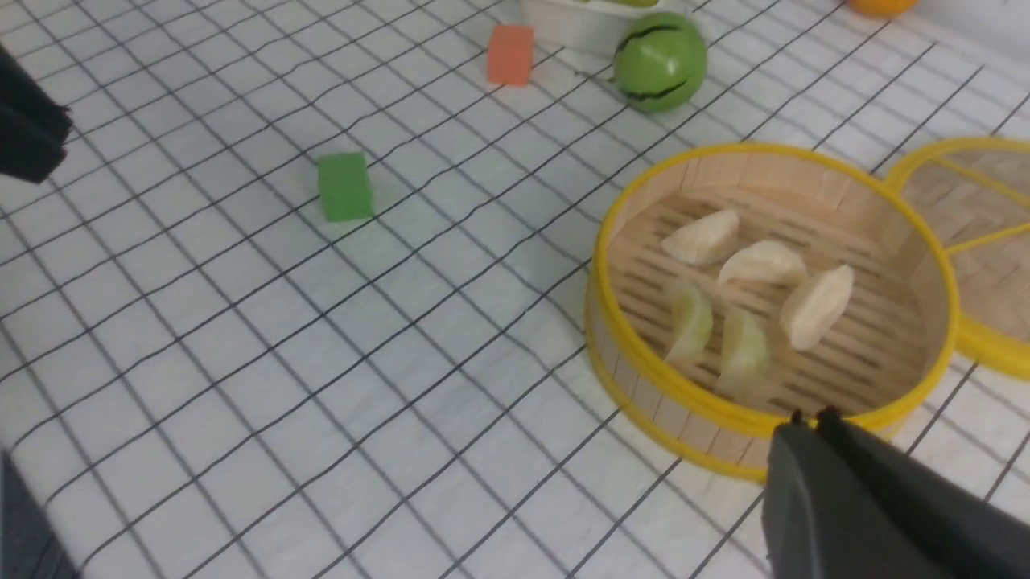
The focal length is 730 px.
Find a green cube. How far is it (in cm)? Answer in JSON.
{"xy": [344, 187], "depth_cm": 53.1}
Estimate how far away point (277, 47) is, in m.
0.685
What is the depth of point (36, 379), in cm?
47.9
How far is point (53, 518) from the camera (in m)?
0.426
